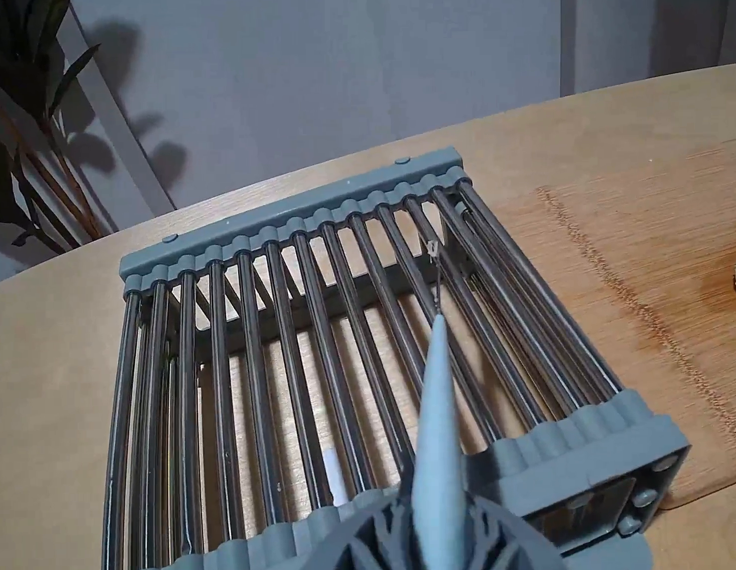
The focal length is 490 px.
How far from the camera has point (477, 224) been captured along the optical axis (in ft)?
0.883

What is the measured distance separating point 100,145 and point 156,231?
3.404 ft

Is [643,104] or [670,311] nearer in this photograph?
[670,311]

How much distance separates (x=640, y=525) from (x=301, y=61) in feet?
5.135

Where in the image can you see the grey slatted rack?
(301,353)

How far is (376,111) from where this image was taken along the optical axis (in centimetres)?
163.8

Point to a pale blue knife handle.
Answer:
(440,423)

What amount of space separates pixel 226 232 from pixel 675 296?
0.269 meters

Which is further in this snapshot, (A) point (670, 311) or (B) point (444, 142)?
(B) point (444, 142)

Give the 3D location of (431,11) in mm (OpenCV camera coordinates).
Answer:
(161, -757, 1363)

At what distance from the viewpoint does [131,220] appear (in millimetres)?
1493

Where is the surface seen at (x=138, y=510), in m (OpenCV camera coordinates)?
(-0.091, 0.084, 0.180)

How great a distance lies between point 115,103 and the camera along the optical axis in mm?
1452

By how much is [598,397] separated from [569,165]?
312 millimetres

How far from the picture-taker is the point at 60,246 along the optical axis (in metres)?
1.364

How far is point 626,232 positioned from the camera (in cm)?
32.1

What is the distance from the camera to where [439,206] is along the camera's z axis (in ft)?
0.910

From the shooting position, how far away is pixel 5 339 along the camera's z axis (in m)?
0.444

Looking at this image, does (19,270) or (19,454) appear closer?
(19,454)
